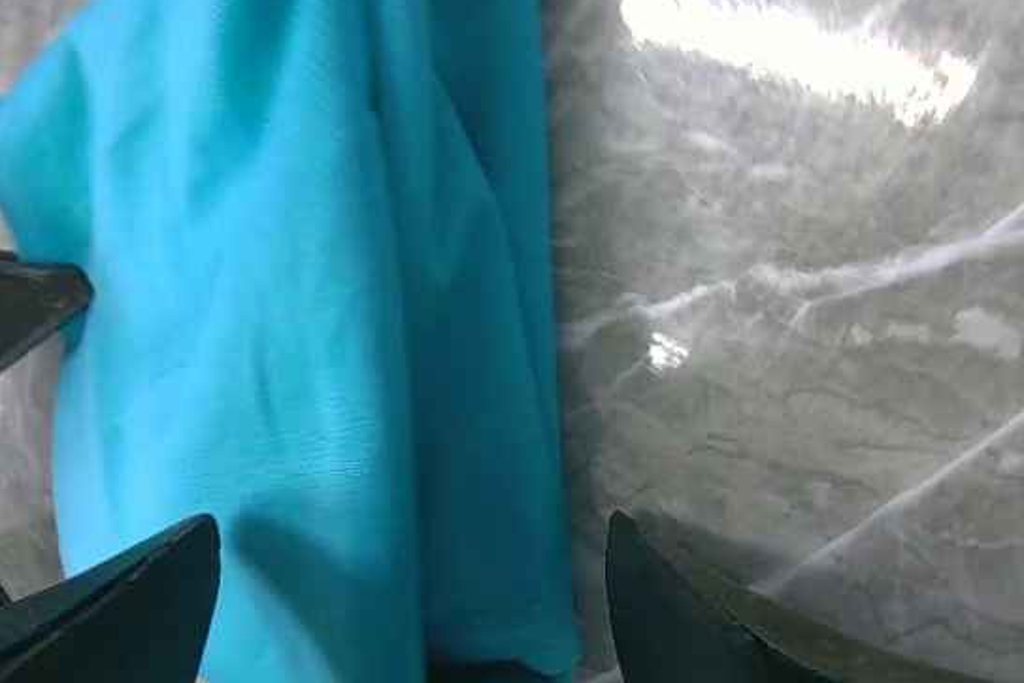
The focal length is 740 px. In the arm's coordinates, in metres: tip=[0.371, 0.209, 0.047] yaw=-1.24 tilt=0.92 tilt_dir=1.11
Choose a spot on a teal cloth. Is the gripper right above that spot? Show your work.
Teal cloth: at (293, 183)
Where the gripper would land: (409, 531)
Error right in the image ≈ -0.015 m
Error up in the image ≈ 0.067 m
Image right, in the arm's axes = (cos(yaw), sin(yaw)) = (cos(-1.24), sin(-1.24)) = (0.325, -0.946)
Image up, in the arm's axes = (-sin(yaw), cos(yaw)) = (0.946, 0.325)
Move = error right · image right + error up · image up = -0.015 · (0.325, -0.946) + 0.067 · (0.946, 0.325) = (0.059, 0.036) m
Goal = tip + move = (0.371, 0.209) + (0.059, 0.036) = (0.430, 0.245) m
Distance to move = √(0.059² + 0.036²) = 0.069 m
Lined up (within 0.02 m)? 0.069 ≥ 0.02, so no
